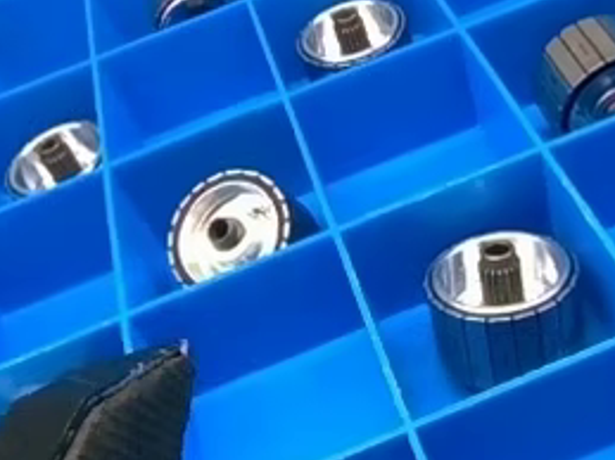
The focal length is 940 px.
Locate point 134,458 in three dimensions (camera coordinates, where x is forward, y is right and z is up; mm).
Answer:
(89, -16, -21)

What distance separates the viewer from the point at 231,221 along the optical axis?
0.239 metres

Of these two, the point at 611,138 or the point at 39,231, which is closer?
the point at 611,138

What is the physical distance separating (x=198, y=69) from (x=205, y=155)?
0.047 metres

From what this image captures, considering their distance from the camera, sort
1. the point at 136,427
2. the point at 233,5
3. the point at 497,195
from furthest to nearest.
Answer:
the point at 233,5 → the point at 497,195 → the point at 136,427

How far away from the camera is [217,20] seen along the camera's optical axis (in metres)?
0.285

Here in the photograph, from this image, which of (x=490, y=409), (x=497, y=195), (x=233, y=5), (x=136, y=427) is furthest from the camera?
(x=233, y=5)

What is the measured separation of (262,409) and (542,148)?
91 mm

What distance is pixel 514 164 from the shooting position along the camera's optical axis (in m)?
0.215

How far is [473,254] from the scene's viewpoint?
0.684 feet

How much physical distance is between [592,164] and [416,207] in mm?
43

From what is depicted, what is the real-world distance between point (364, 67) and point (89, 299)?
100mm

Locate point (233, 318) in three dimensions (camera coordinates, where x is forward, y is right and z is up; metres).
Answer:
(0.225, -0.017, -0.021)

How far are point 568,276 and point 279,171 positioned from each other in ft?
0.308

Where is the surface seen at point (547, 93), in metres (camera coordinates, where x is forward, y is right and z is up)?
(0.246, 0.064, 0.036)

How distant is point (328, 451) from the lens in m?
0.214

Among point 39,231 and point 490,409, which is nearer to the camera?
point 490,409

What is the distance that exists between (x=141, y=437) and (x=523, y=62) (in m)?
0.193

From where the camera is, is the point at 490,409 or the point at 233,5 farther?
the point at 233,5

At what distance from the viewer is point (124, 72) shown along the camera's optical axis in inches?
11.38

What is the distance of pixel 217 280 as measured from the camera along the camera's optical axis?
0.218m

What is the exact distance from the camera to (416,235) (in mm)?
222

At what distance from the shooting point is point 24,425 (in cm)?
8.2
